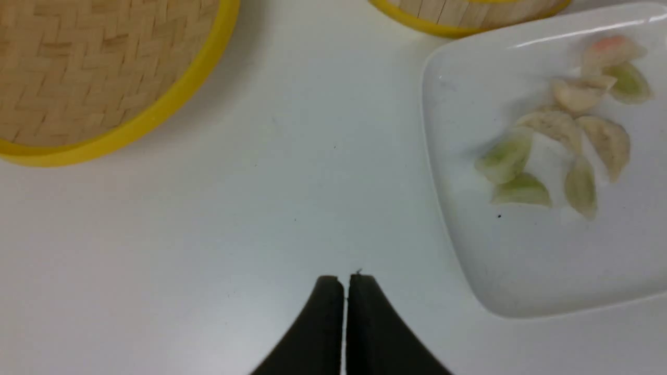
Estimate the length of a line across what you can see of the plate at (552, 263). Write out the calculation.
True size ≈ 23.3 cm
Opposite edges: (538, 21), (581, 309)
Size in the image = √((581 - 538)² + (309 - 21)²) = 291 px
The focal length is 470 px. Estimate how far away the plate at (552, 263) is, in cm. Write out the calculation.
Distance = focal length × true size / size in the image = 470 × 23.3 / 291 = 37.6 cm
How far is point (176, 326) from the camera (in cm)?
38.3
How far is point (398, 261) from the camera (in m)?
0.39
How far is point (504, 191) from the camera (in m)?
0.38
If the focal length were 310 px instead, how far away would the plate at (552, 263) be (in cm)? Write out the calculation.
Distance = focal length × true size / size in the image = 310 × 23.3 / 291 = 24.8 cm
